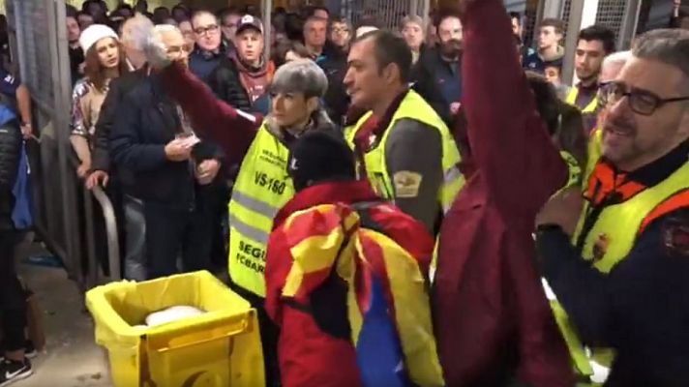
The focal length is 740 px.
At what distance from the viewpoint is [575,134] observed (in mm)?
1564

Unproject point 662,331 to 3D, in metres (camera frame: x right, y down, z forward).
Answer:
(0.53, 0.23, 1.24)

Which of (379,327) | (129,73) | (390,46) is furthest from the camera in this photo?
(129,73)

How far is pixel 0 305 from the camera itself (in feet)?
10.3

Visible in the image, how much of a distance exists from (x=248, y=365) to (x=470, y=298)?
84 centimetres

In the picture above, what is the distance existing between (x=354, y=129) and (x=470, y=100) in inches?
50.2

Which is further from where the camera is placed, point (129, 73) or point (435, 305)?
point (129, 73)

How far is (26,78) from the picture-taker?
4480 millimetres

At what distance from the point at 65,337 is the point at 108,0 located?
582 centimetres

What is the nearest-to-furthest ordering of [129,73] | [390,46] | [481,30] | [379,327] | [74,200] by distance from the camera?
[481,30] < [379,327] < [390,46] < [129,73] < [74,200]

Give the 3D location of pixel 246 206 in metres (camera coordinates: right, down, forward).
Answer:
(-0.32, 0.04, 2.45)

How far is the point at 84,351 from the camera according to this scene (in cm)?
348

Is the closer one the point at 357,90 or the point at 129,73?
the point at 357,90

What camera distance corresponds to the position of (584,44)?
11.9 feet

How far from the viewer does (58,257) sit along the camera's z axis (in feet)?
14.4

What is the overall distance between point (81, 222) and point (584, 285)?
129 inches

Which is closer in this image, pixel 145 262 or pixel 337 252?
pixel 337 252

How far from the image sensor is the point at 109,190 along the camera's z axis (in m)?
3.49

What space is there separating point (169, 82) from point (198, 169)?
93 cm

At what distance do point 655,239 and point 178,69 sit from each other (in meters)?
1.68

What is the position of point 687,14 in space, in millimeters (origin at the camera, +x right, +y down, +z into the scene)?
(3293, -1723, 7133)

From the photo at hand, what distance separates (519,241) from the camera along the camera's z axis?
4.36 ft

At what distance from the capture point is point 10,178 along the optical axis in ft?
9.73
